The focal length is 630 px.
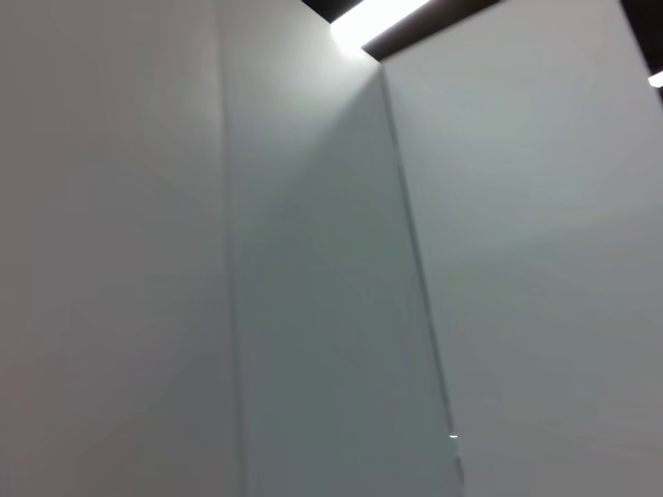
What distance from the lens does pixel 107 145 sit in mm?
630

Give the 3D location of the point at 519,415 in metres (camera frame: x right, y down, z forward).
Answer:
(0.273, 0.231, 0.890)

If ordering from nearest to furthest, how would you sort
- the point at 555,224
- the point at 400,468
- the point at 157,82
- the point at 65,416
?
the point at 65,416 < the point at 157,82 < the point at 400,468 < the point at 555,224

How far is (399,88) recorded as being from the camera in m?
1.183

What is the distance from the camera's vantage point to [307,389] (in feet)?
2.428

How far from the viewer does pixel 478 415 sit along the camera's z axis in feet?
3.034

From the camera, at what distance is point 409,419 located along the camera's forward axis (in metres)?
0.875

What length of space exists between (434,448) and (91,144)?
0.608 metres

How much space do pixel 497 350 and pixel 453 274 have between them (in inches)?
5.62

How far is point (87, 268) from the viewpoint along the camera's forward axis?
568 millimetres

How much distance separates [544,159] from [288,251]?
0.439 metres

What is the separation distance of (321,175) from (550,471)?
1.688 feet

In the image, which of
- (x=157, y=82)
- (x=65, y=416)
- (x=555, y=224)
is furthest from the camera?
(x=555, y=224)

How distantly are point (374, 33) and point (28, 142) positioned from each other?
3.351ft

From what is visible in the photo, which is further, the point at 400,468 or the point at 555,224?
the point at 555,224

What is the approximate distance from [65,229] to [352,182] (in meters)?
0.521

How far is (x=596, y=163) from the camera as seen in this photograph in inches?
36.40

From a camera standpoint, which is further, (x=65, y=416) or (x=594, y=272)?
(x=594, y=272)

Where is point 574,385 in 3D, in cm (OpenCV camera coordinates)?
(33.6, 18.1, 85.8)

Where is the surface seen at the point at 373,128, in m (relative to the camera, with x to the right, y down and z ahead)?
(0.086, -0.216, 1.114)

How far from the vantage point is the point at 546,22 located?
3.366 ft

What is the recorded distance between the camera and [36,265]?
1.743 ft

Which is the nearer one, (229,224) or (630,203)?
(229,224)
